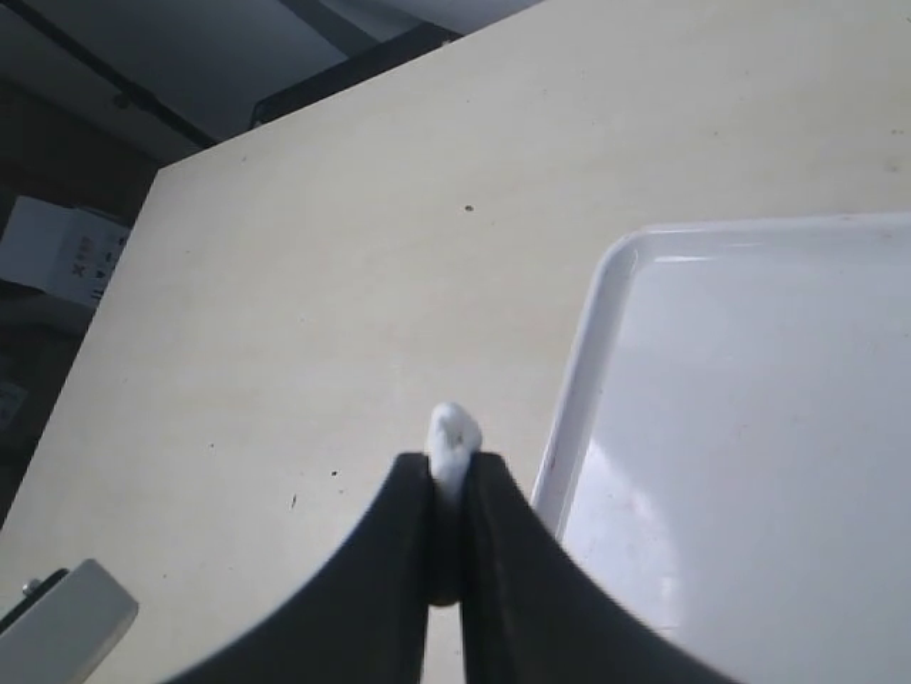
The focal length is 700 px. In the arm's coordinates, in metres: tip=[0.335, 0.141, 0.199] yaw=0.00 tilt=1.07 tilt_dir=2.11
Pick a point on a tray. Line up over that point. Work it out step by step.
Tray: pixel (726, 473)
Where the gripper would land: (840, 610)
Error right in the picture ~ -0.033 m
Error up in the picture ~ 0.057 m
Picture right, in the arm's axes = (cos(yaw), sin(yaw)) = (cos(0.00), sin(0.00)) = (1.000, 0.000)
Picture up, in the arm's axes = (-sin(yaw), cos(yaw)) = (0.000, 1.000)
Move = error right * picture right + error up * picture up = -0.033 * (1.000, 0.000) + 0.057 * (0.000, 1.000) = (-0.033, 0.057) m
Target = tip + move = (0.335, 0.141) + (-0.033, 0.057) = (0.302, 0.198) m
Length of the move = sqrt((-0.033)**2 + 0.057**2) = 0.066 m
Lined up to begin with (within 0.02 m)? 0.066 >= 0.02, so no
